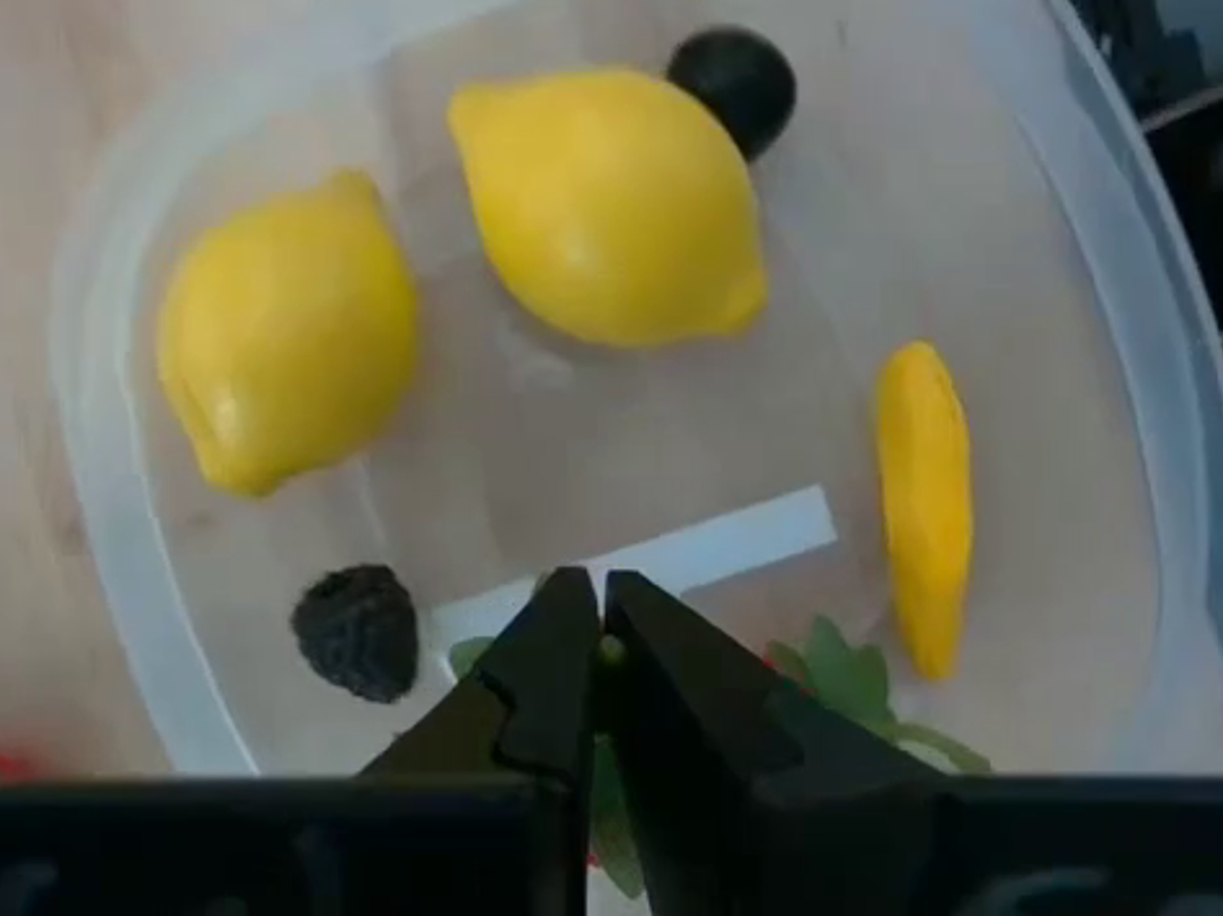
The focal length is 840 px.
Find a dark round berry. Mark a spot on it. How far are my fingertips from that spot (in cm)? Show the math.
Where the fingertips would meet: pixel (600, 604), depth ~ 11.0 cm
Dark round berry: pixel (735, 91), depth ~ 14.1 cm
Ahead = object depth - fingertip depth = 14.1 - 11.0 = 3.1 cm
Right of the fingertips ~ 2.6 cm
Down from the fingertips ~ -8.1 cm
Straight-line distance = sqrt(ahead**2 + right**2 + down**2) = sqrt(3.1**2 + 2.6**2 + (-8.1)**2) = 9.1 cm
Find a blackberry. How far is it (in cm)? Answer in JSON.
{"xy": [355, 635], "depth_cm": 16.0}
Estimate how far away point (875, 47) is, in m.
0.18
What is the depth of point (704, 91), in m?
0.14
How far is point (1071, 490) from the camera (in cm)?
18.2
